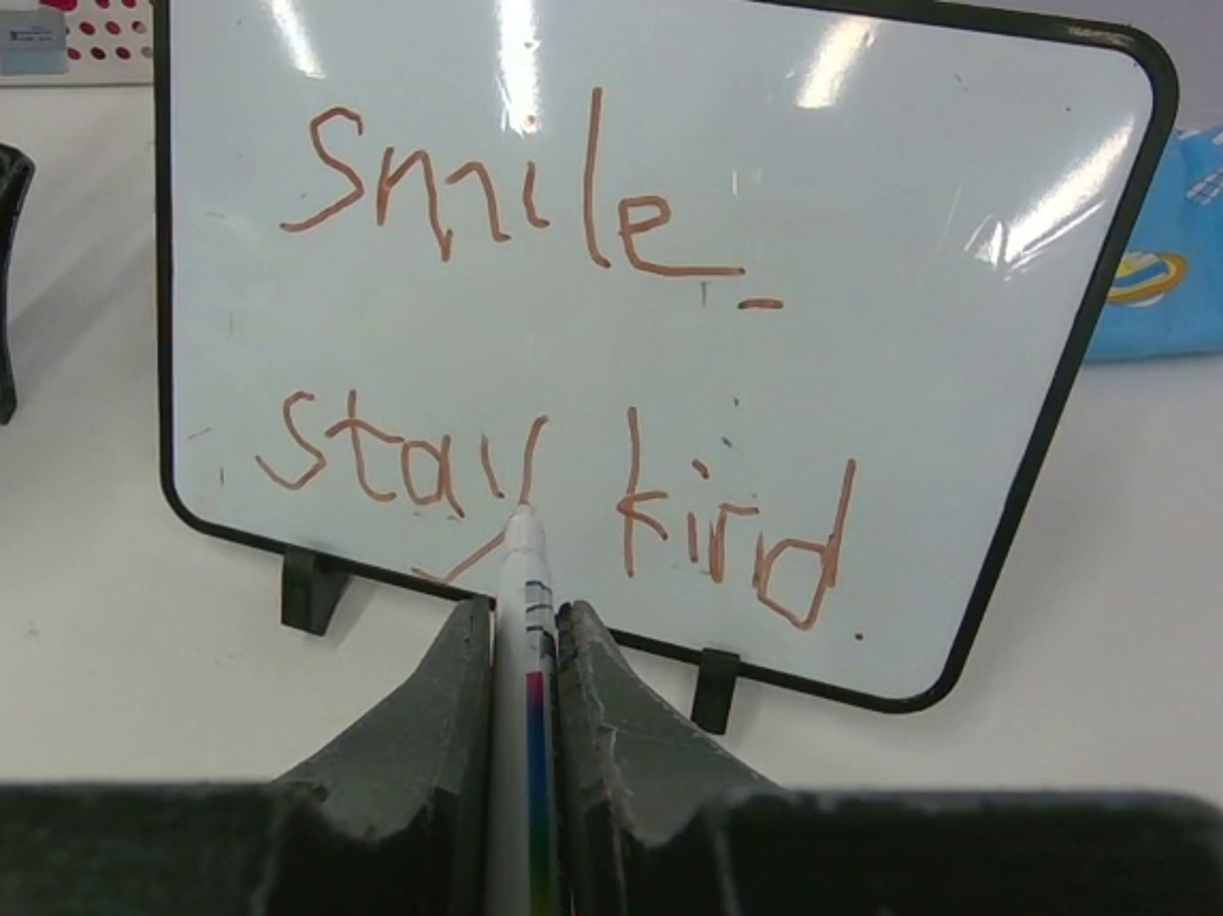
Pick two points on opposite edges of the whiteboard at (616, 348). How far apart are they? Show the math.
Actual size ≈ 29.6 cm
Opposite edges: (163, 334), (1077, 363)
Apparent size = √((1077 - 163)² + (363 - 334)²) = 914 px
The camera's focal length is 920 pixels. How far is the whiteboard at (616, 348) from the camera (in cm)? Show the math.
Distance = focal length · actual size / apparent size = 920 · 29.6 / 914 = 29.8 cm
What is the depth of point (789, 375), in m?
0.280
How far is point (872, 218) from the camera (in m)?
0.258
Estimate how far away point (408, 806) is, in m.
0.069
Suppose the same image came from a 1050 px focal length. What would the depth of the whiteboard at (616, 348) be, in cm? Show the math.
Distance = focal length · actual size / apparent size = 1050 · 29.6 / 914 = 34.0 cm
